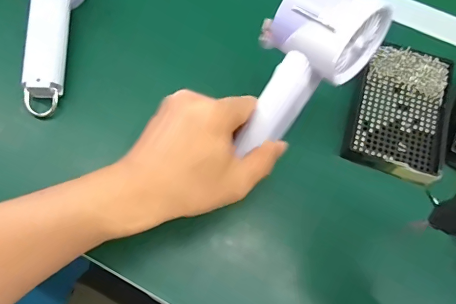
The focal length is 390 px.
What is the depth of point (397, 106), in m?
0.391
